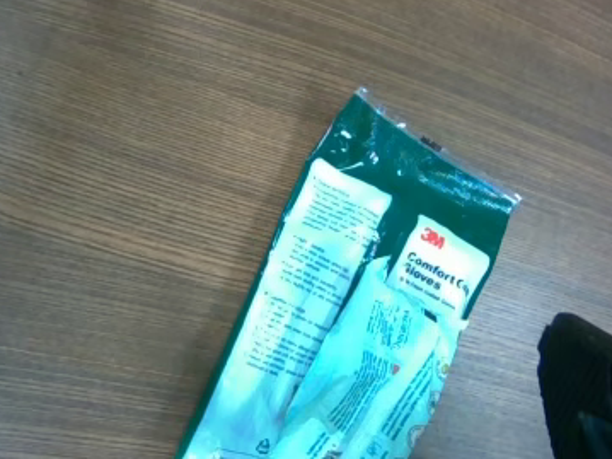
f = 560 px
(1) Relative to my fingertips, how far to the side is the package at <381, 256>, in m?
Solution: Estimate: 0.072 m to the right.
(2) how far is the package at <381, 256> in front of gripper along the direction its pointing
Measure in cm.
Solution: The package at <381, 256>: 18.3 cm.
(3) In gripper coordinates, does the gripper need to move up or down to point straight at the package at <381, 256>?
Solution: Shift down.
